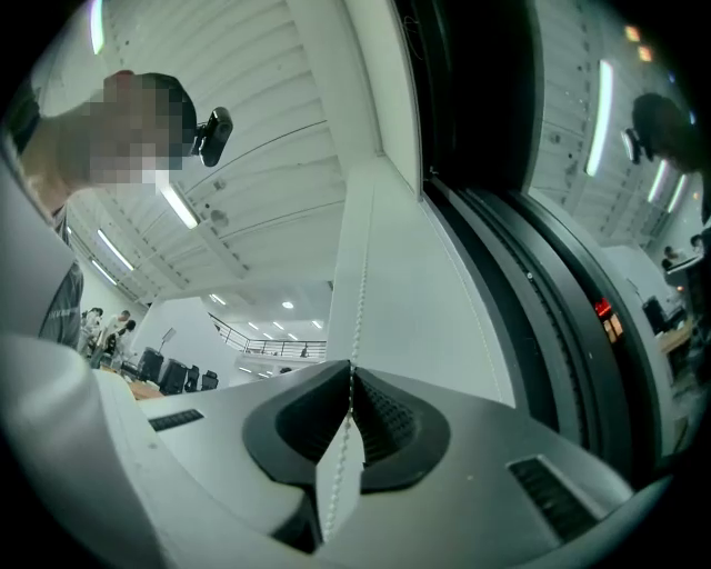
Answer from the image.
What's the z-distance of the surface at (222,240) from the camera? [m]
Close to 1.744 metres.
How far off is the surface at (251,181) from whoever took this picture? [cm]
About 121.7 centimetres from the camera.
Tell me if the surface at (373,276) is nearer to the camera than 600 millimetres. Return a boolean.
true
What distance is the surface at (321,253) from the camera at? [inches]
That's 72.5 inches.
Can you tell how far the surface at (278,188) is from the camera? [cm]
The camera is 127.9 centimetres from the surface at (278,188).
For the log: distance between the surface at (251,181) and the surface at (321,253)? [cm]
About 100.2 centimetres.
